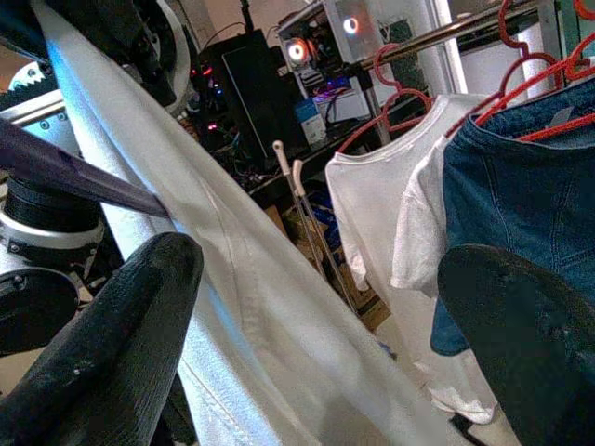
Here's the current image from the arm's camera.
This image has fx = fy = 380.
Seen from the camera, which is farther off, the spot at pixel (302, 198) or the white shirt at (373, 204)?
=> the spot at pixel (302, 198)
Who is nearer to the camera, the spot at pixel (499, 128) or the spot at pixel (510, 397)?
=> the spot at pixel (510, 397)
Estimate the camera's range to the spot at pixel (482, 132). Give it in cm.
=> about 43.4cm
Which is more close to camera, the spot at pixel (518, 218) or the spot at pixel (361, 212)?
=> the spot at pixel (518, 218)
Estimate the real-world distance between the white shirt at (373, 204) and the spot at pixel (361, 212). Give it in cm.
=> about 3.0cm
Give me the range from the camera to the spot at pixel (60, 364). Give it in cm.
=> about 5.6cm
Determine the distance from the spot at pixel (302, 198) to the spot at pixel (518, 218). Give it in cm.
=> about 61.6cm
